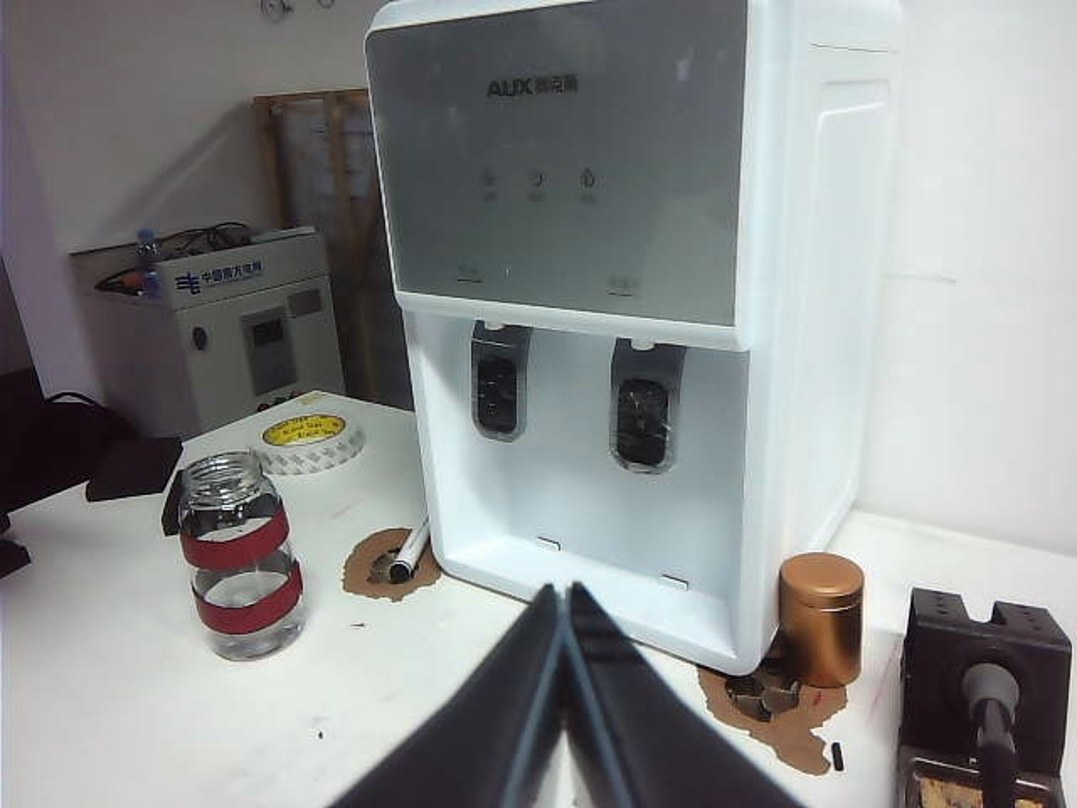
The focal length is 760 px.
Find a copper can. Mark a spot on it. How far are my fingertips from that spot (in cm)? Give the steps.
Where the fingertips would meet: pixel (476, 700), depth ≈ 9.6 cm
Copper can: pixel (820, 620), depth ≈ 44.1 cm
Ahead = object depth − fingertip depth = 44.1 − 9.6 = 34.5 cm
Right of the fingertips ≈ 16.5 cm
Down from the fingertips ≈ 8.8 cm
Total distance = √(ahead² + right² + down²) = √(34.5² + 16.5² + 8.8²) = 39.2 cm
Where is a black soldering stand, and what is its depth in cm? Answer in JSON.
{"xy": [985, 691], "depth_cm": 34.4}
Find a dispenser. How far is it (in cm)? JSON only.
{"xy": [623, 302], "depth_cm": 39.6}
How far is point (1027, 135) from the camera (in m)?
0.497
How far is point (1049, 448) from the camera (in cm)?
55.2
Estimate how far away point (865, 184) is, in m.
0.480
